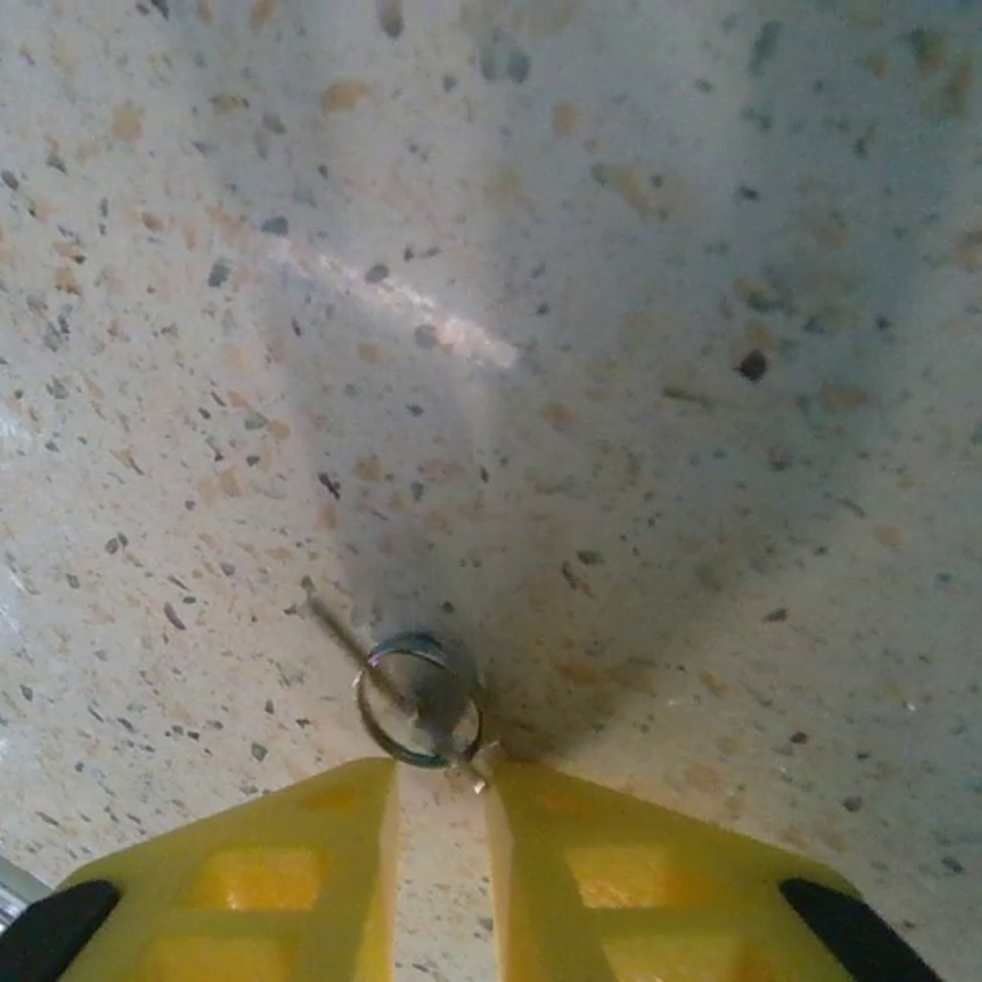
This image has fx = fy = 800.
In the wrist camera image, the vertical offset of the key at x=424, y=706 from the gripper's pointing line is 12 mm up.
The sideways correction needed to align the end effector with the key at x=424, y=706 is 2 mm left.
